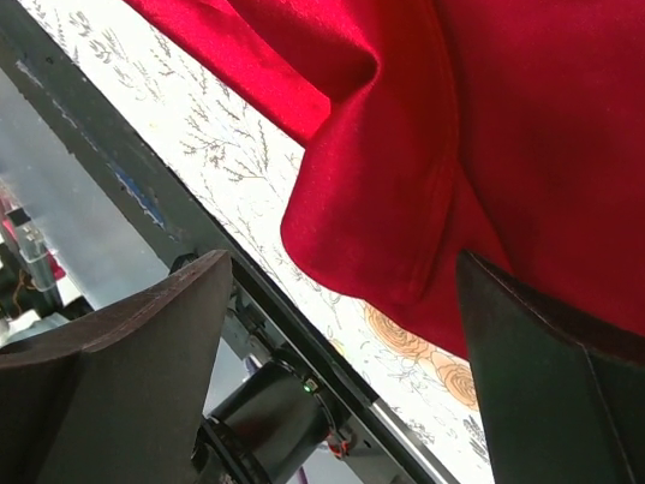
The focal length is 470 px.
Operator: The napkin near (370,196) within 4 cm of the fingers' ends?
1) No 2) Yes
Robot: 2
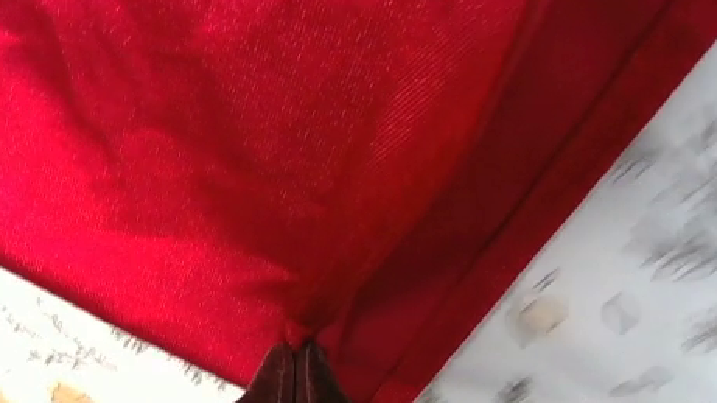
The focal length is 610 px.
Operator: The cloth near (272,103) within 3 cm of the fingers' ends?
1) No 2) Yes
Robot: 1
